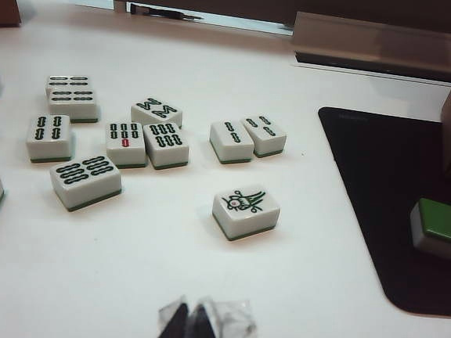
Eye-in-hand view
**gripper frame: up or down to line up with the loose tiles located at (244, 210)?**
You'd move down.

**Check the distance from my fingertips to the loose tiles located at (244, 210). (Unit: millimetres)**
I estimate 173 mm.

